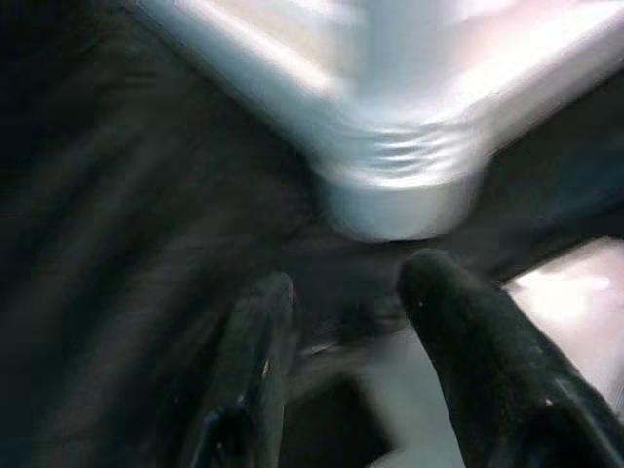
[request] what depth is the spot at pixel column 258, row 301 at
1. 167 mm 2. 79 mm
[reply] 2. 79 mm
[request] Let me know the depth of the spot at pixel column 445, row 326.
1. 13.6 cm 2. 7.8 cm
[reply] 2. 7.8 cm
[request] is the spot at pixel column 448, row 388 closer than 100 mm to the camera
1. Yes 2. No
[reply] 1. Yes
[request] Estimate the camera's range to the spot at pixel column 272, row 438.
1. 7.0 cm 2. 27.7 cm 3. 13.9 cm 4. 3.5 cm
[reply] 1. 7.0 cm
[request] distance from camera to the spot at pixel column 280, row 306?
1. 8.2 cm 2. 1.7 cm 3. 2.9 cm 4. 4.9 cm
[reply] 1. 8.2 cm
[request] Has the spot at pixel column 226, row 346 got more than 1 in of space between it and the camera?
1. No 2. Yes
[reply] 2. Yes
